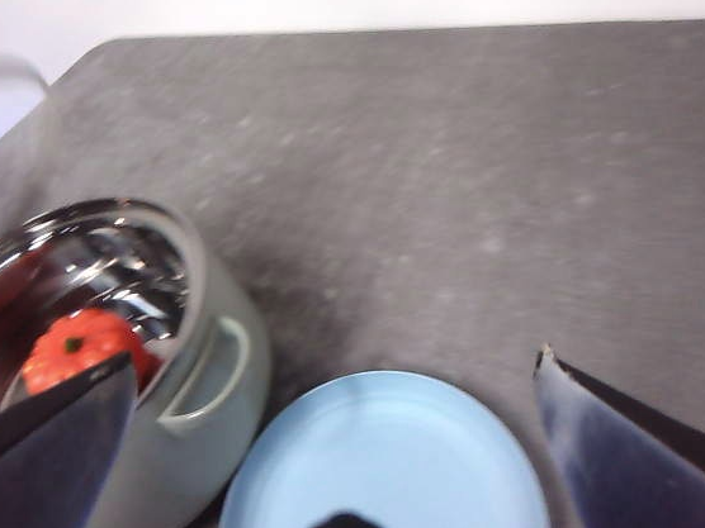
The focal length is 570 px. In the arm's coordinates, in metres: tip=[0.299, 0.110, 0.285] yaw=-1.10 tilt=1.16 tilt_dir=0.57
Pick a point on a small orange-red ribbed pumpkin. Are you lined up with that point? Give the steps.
Small orange-red ribbed pumpkin: pixel (84, 346)
Spot straight below the gripper: below the picture
Error right in the picture ≈ -0.212 m
Error up in the picture ≈ 0.154 m
Picture right, in the arm's axes = (cos(yaw), sin(yaw)) = (cos(-1.10), sin(-1.10)) = (0.454, -0.891)
Picture up, in the arm's axes = (-sin(yaw), cos(yaw)) = (0.891, 0.454)
Move = error right · picture right + error up · picture up = -0.212 · (0.454, -0.891) + 0.154 · (0.891, 0.454) = (0.041, 0.259) m
Goal = tip + move = (0.299, 0.110) + (0.041, 0.259) = (0.340, 0.369) m
Distance to move = √(0.041² + 0.259²) = 0.262 m
Lined up (within 0.02 m)? 0.262 ≥ 0.02, so no
